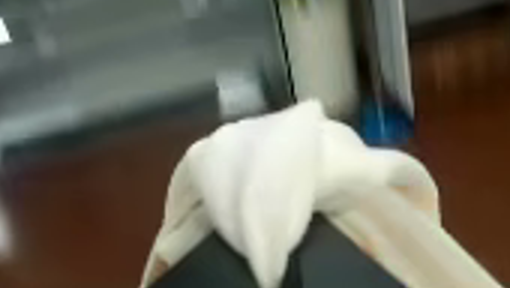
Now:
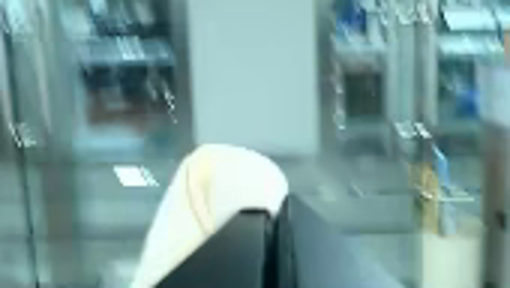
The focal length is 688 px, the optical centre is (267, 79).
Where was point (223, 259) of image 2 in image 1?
on the gripper
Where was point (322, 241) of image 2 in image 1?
on the gripper
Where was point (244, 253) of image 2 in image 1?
on the gripper
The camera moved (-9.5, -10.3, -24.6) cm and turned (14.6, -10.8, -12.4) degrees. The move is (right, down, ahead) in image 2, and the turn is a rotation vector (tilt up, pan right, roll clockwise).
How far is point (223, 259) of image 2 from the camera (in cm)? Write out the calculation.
In image 1: it moves with the camera, so can't triangulate
Estimated depth ≈ 14.7 cm
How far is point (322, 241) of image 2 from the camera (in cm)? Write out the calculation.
In image 1: it moves with the camera, so can't triangulate
Estimated depth ≈ 15.8 cm
